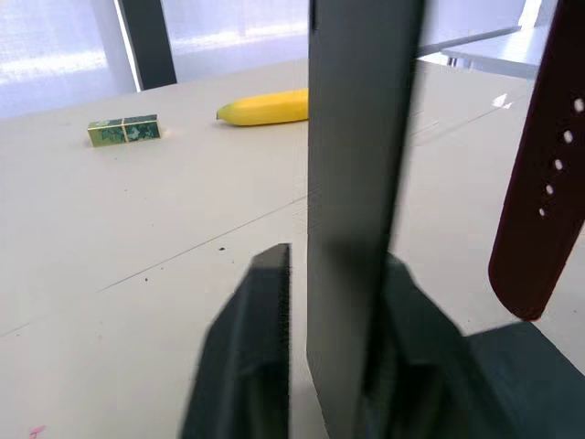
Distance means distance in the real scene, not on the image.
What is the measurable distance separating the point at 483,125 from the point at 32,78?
2.287 ft

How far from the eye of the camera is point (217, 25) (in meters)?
0.726

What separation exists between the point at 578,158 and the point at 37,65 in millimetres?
752

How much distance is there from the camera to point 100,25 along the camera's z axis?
62.7 centimetres

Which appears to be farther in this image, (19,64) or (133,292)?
(19,64)

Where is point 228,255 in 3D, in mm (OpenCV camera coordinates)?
(-41, 24, 235)

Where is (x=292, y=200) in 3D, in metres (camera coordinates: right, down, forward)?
(0.001, -0.015, 0.286)

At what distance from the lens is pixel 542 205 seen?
0.309 feet

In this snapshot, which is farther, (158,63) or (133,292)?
(158,63)

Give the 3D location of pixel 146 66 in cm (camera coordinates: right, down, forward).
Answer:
(-27.0, -28.6, 66.8)

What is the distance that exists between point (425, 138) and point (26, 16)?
0.636m

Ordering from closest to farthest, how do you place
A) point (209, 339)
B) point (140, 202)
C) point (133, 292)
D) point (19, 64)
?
point (209, 339) → point (133, 292) → point (140, 202) → point (19, 64)

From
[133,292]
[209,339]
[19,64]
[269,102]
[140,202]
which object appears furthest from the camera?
[19,64]

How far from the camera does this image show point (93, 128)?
0.372 meters

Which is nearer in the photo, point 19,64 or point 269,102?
point 269,102

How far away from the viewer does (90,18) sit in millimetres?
614

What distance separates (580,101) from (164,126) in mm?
422

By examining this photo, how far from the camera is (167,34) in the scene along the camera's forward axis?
661 mm

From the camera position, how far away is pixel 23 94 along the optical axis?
602 millimetres

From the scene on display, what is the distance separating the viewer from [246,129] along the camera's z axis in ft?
1.364

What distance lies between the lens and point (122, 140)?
38.6cm

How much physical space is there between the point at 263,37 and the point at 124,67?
30.5 centimetres

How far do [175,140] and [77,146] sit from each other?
0.107 meters
